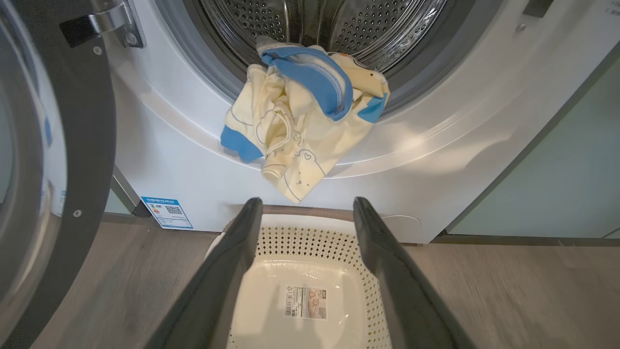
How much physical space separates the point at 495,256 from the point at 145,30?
0.778 m

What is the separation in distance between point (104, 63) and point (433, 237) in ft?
1.942

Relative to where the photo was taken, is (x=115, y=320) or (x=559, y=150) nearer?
(x=559, y=150)

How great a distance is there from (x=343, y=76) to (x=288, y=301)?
0.408 m

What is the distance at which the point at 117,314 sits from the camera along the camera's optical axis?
423mm

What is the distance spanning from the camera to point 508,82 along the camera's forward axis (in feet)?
0.828

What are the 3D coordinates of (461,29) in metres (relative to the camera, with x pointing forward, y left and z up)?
(0.224, -0.150, 0.137)

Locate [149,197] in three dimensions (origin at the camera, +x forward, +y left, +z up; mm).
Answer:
(424, 288, -50)

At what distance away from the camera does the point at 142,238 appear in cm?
53.2

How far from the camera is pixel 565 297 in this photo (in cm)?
49.2

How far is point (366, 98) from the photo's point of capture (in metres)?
0.272

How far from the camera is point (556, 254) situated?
0.574 meters

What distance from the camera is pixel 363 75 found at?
0.263m

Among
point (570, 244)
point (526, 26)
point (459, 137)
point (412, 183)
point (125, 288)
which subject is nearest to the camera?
point (526, 26)

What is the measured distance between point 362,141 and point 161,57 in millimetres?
263

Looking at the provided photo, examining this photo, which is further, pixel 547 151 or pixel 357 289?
pixel 357 289

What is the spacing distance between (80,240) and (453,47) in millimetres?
422

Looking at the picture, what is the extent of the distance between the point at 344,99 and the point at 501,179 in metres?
0.300

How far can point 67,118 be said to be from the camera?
7.20 inches

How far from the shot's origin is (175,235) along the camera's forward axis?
54.1cm

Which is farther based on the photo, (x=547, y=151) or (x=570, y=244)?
(x=570, y=244)

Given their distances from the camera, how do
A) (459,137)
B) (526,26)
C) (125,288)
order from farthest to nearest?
(125,288) → (459,137) → (526,26)

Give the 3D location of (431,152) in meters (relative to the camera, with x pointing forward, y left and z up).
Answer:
(0.319, -0.166, 0.023)
